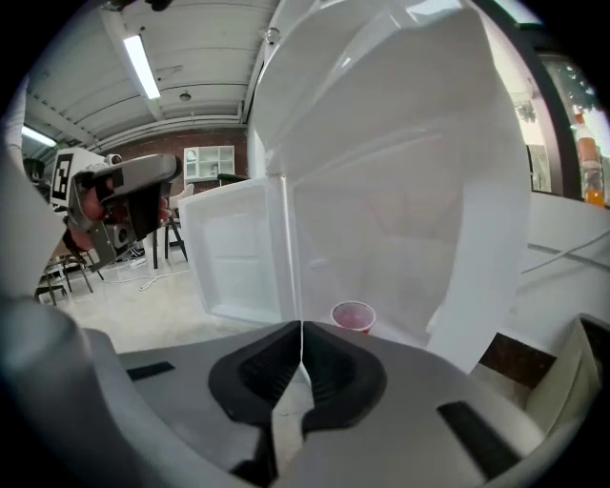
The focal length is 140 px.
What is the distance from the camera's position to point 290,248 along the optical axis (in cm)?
28.2

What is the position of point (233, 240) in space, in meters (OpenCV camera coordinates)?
(-0.179, -0.015, 0.334)

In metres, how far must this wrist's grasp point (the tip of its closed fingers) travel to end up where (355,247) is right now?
0.233

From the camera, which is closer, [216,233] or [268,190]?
[268,190]

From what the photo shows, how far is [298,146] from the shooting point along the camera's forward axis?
14.0cm

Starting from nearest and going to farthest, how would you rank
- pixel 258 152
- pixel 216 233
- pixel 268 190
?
1. pixel 268 190
2. pixel 216 233
3. pixel 258 152

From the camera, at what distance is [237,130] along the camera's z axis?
252.8cm

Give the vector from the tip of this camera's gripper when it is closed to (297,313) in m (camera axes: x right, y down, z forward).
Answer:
(-0.012, 0.114, 0.235)

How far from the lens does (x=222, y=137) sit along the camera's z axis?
2.429 meters

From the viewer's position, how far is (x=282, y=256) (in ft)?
0.932

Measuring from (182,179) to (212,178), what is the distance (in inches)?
27.16

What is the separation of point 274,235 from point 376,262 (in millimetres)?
215

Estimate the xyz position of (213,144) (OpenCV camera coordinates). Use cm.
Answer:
(-194.9, -218.5, 238.9)

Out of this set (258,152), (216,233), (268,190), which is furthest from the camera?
(258,152)

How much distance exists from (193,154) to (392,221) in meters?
3.425

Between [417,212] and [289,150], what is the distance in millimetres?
225

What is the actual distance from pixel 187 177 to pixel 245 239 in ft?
10.080

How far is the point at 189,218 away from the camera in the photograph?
317 millimetres

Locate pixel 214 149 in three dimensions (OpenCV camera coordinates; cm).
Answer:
(-181.0, -195.5, 228.3)

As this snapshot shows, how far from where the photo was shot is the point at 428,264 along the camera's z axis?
8.29 inches

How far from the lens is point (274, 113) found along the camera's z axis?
0.357 ft

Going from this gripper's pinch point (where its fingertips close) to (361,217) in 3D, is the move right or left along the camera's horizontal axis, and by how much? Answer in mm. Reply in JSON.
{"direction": "right", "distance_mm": 124}

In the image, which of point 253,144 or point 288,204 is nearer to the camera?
point 288,204

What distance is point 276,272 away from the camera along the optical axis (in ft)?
0.961

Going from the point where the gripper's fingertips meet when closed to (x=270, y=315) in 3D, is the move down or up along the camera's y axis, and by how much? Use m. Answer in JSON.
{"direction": "down", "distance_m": 0.137}

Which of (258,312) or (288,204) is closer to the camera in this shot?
(288,204)

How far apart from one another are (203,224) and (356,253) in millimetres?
389
